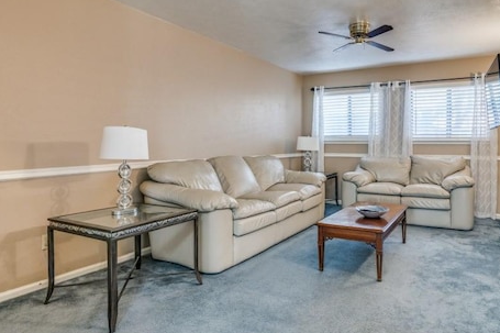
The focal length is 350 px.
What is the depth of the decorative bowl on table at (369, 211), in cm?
330.7
